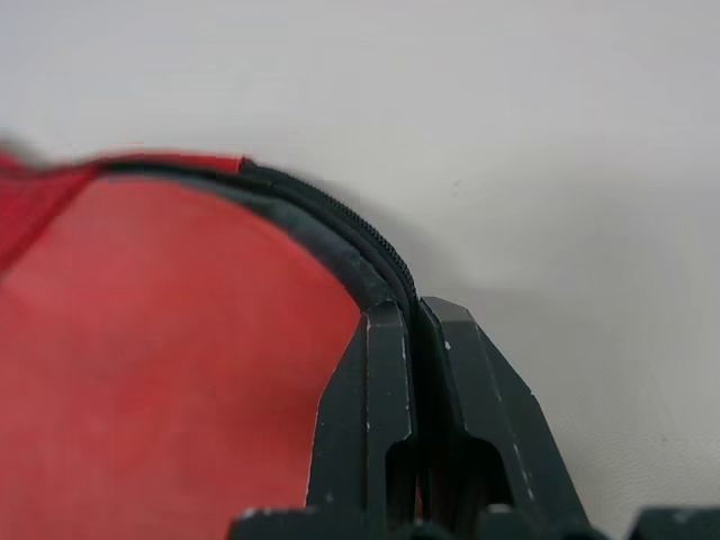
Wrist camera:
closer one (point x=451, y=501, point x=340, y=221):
Point x=451, y=501.
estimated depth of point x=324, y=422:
63 millimetres.
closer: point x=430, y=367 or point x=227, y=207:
Point x=430, y=367.
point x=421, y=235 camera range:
141 millimetres.
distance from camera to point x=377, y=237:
112 millimetres.
